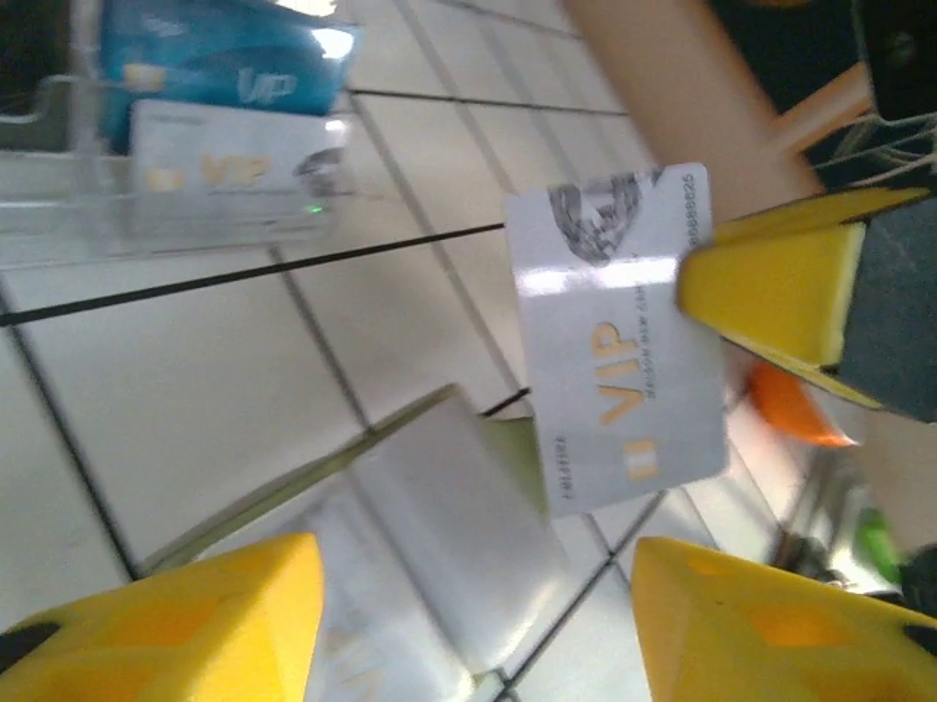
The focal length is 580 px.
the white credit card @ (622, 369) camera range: 15.2 cm
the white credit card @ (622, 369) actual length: 8.5 cm
